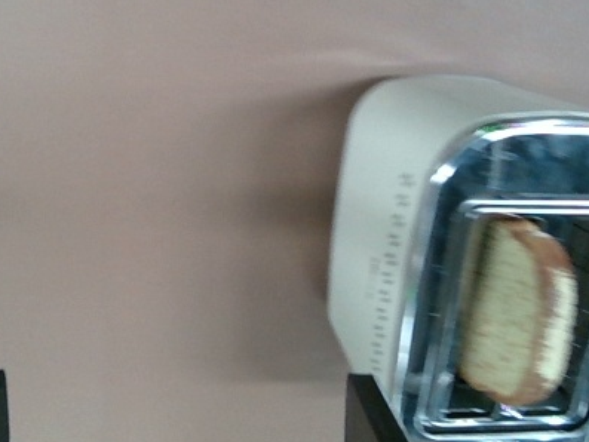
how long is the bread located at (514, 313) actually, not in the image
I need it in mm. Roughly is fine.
106 millimeters
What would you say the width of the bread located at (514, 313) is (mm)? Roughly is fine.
66 millimeters
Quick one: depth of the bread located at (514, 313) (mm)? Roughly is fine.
319 millimeters
